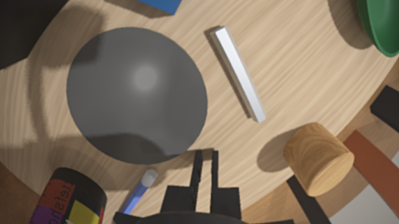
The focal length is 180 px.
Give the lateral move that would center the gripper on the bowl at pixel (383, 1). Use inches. Right by 5.9 inches.
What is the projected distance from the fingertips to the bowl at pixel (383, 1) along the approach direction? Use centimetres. 2.1 centimetres.
